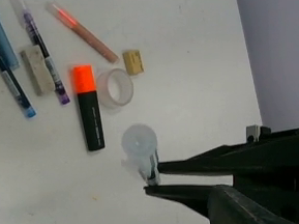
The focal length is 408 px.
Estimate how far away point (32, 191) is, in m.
0.455
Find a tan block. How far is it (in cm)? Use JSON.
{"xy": [131, 62], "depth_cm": 56.0}
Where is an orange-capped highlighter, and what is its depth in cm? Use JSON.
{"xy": [88, 106], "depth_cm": 50.0}
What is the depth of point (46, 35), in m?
0.480
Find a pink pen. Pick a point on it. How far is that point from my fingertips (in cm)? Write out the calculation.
Where the fingertips would meet: at (98, 192), depth ≈ 14.9 cm
Pink pen: at (82, 33), depth ≈ 51.0 cm
Forward = object depth - fingertip depth = 51.0 - 14.9 = 36.1 cm
Right of the fingertips ≈ -3.4 cm
Down from the fingertips ≈ -15.8 cm
Distance = √(forward² + right² + down²) = √(36.1² + (-3.4)² + (-15.8)²) = 39.6 cm
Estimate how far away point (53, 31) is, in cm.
48.7
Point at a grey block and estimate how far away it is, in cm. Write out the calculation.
Location: (36, 73)
Edges: (27, 45), (47, 93)
Size in pixels = √((47 - 27)² + (93 - 45)²) = 52 px
True size ≈ 5.7 cm
Distance = focal length · true size / size in pixels = 408 · 5.7 / 52 = 44.7 cm
